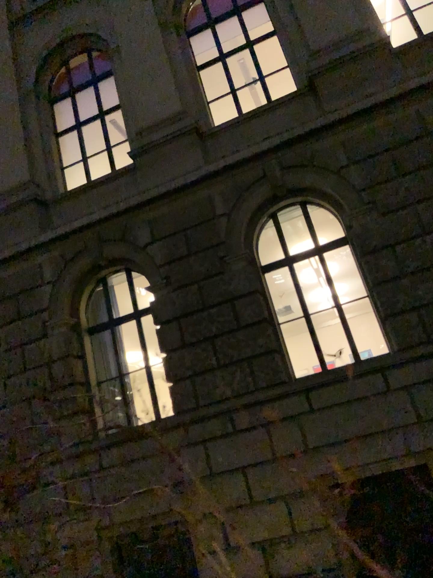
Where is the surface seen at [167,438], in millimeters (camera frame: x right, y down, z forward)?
(-134, 427, 1332)

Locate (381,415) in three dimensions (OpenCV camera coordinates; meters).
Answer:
(0.44, 0.35, 1.27)

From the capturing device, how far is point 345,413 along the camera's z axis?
116cm

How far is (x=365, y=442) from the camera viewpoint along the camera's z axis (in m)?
0.90

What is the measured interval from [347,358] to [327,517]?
59 centimetres

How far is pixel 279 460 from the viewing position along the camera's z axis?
1.16 metres

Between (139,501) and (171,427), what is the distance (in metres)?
0.33

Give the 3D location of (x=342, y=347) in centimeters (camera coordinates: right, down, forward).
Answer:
(38, 19, 146)

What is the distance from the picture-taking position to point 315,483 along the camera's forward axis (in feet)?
3.19

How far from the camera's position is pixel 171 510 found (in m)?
1.44

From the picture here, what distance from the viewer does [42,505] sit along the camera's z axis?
4.56 ft

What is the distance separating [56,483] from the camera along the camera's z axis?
1403mm

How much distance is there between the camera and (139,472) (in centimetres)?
143

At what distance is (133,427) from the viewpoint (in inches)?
53.3
